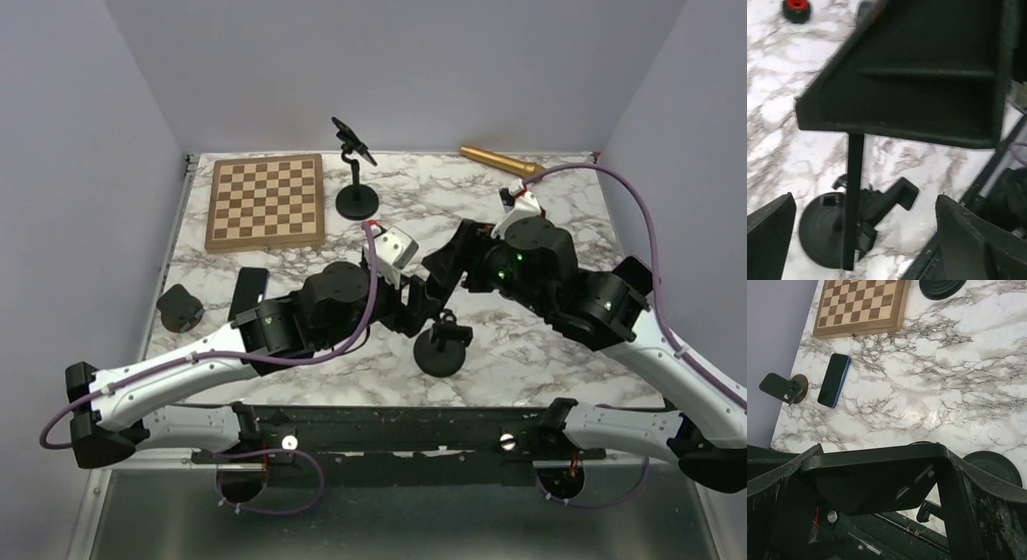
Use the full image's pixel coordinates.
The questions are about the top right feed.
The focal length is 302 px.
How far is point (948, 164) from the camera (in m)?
0.549
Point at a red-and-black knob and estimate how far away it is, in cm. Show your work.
Pixel: (795, 7)
Edges: (782, 9), (811, 9)
Apparent span = 811 - 782 = 29 px
Actual span ~ 5.4 cm
Distance = focal length * actual span / apparent span = 302 * 5.4 / 29 = 56.2 cm
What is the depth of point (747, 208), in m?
0.428
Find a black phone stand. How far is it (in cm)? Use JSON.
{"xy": [834, 230], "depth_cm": 42.8}
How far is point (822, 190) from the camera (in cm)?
46.8
